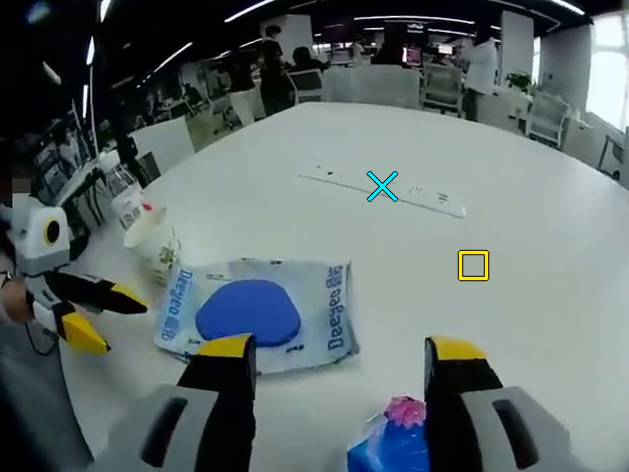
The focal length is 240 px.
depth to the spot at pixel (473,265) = 226 millimeters
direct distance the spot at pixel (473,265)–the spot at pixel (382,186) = 193 millimeters
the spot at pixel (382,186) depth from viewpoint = 365 millimeters
